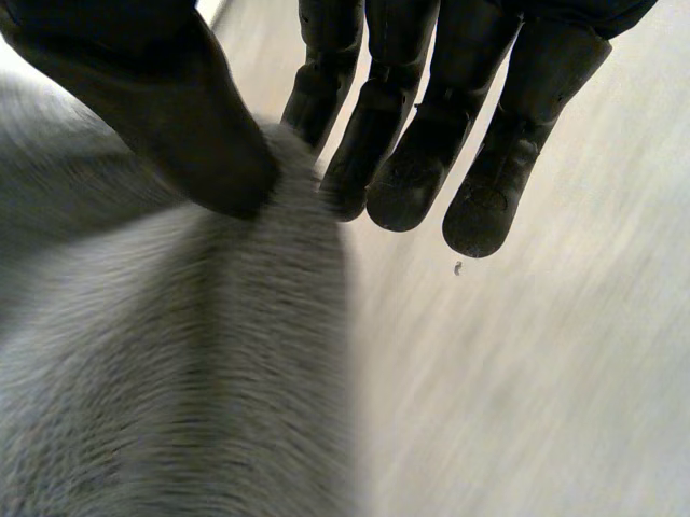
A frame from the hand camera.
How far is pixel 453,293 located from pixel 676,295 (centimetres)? Best guess: 24.2 centimetres.
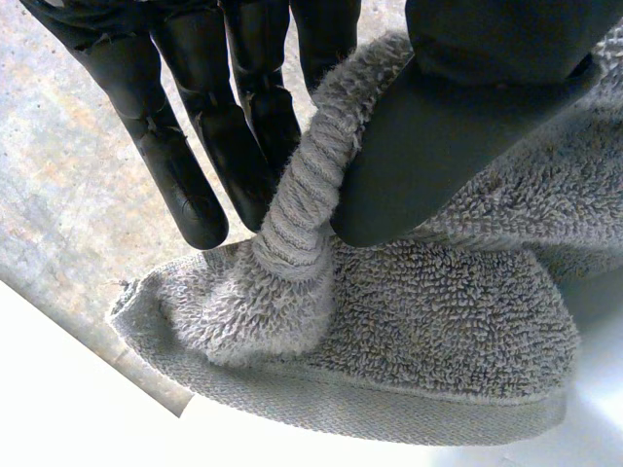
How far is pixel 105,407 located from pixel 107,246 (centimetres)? Best guess: 25.6 centimetres.
